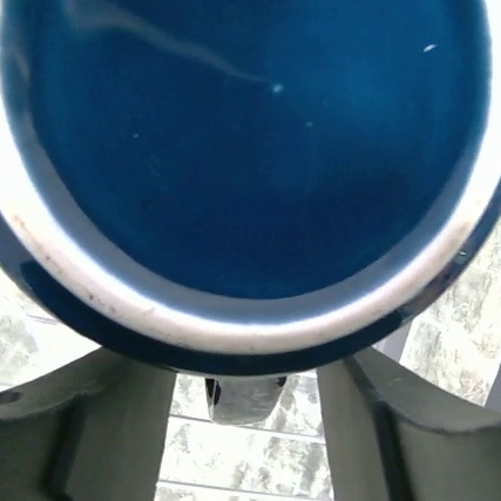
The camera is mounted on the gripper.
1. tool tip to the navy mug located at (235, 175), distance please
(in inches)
Distance is 4 inches.
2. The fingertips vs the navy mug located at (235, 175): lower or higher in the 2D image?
In the 2D image, the fingertips appear lower than the navy mug located at (235, 175).
